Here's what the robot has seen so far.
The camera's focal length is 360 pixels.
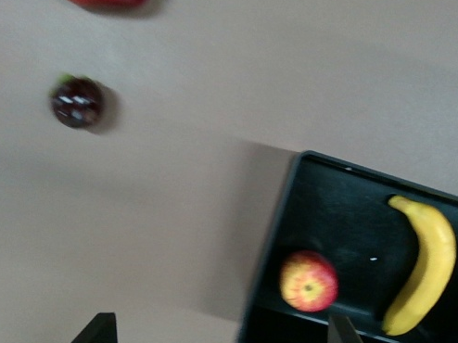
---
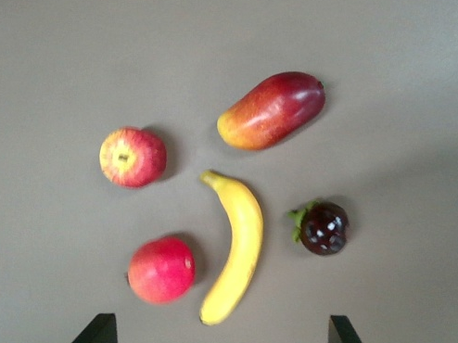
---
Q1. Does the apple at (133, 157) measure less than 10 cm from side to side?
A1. yes

